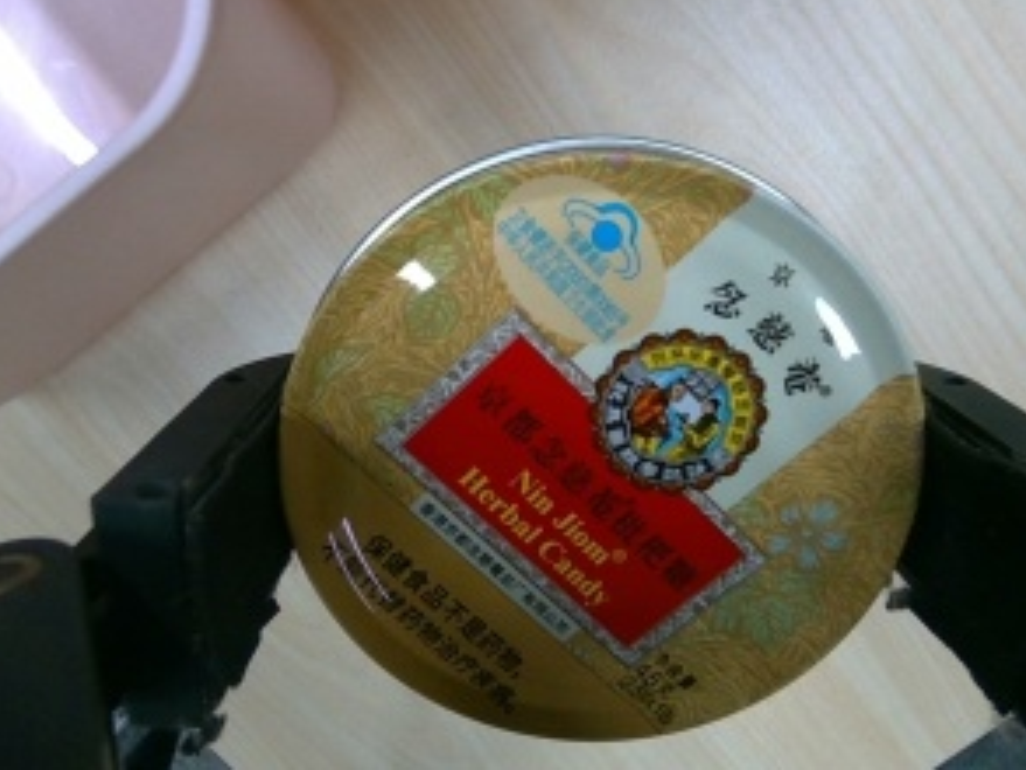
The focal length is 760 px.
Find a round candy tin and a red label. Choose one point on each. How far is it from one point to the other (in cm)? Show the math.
Round candy tin: at (604, 397), depth ≈ 7.0 cm
Red label: at (621, 540), depth ≈ 7.3 cm
Offset across the image ≈ 1.4 cm
Depth offset = 7.3 − 7.0 = 0.3 cm
Total distance = √(offset across the image² + depth offset²) = √(1.4² + 0.3²) = 1.4 cm
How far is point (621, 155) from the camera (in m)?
0.066
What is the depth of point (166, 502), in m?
0.063
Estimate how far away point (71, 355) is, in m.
0.229
